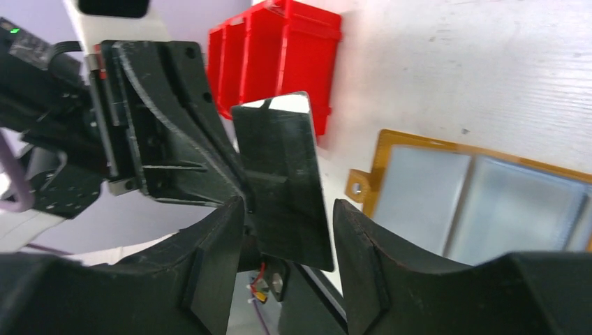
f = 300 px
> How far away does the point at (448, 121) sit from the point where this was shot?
9.6in
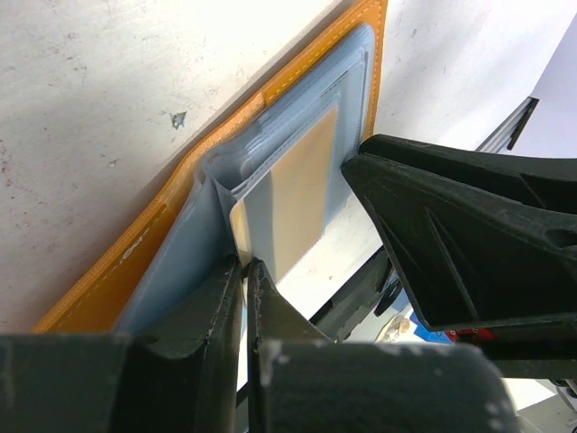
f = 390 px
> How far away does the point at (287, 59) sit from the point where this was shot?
4.8in
